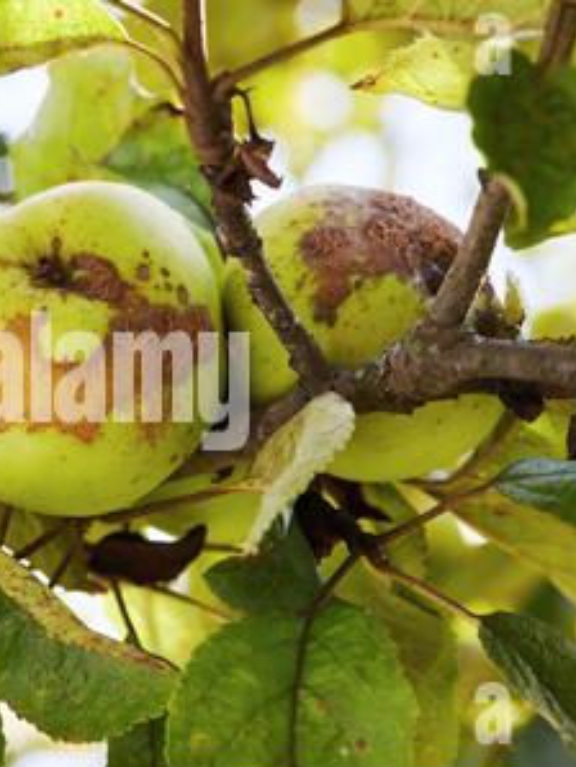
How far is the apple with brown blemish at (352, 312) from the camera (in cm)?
62.4
